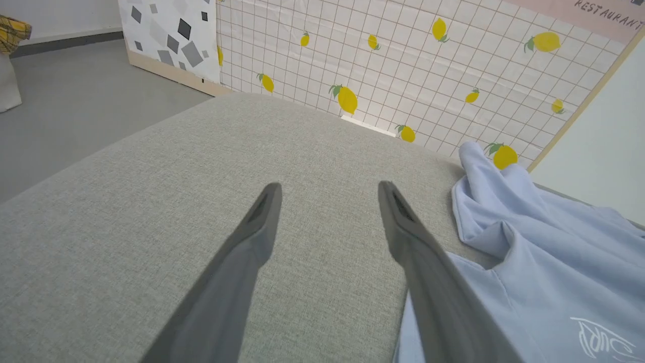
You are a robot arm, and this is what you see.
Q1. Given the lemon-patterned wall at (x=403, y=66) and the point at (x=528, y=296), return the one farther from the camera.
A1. The lemon-patterned wall at (x=403, y=66)

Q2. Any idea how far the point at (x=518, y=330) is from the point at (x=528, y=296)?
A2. 1.4 in

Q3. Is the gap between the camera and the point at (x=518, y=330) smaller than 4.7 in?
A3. No

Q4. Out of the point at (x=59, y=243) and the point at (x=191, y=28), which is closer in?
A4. The point at (x=59, y=243)

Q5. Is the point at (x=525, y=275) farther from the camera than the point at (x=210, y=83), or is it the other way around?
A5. The point at (x=210, y=83)

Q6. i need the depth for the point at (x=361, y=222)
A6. 9.6 in

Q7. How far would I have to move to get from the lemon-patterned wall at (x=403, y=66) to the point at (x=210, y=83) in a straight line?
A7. 32.9 in

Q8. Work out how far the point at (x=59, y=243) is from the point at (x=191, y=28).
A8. 42.7 in

